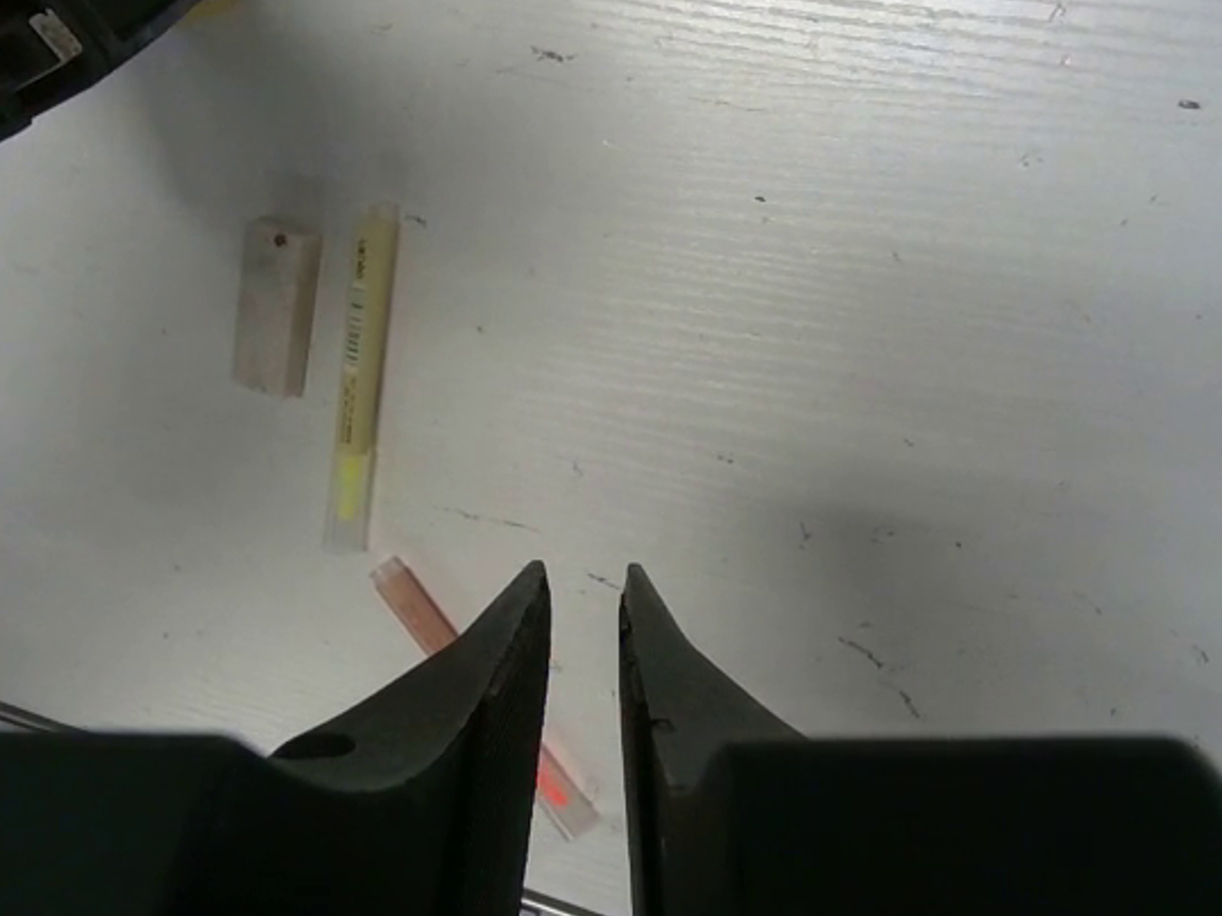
the beige eraser near x=282, y=255 aperture needed: 0.9 inches.
max dimension of the beige eraser near x=282, y=255: 2.1 inches.
